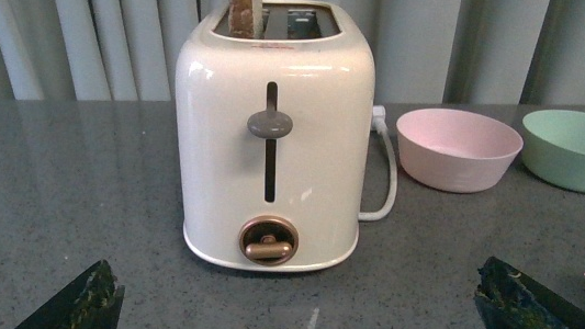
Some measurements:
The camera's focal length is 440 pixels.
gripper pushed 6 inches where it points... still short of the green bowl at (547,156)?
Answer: yes
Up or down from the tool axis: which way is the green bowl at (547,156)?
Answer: down
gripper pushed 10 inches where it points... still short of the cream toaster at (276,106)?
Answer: no
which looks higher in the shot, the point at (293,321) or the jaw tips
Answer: the jaw tips
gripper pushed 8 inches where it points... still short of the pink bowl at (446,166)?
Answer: yes
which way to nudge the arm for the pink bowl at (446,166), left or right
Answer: right
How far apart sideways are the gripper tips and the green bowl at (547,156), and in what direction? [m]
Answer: 0.276 metres right
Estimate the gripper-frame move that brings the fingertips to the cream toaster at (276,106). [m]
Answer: 0.006 metres right; 0.021 metres down; 0.152 metres forward
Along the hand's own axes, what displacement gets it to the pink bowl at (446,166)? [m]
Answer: 0.168 metres right; 0.122 metres down; 0.266 metres forward
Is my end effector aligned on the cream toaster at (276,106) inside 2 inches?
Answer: yes
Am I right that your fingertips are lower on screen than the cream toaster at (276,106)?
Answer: yes
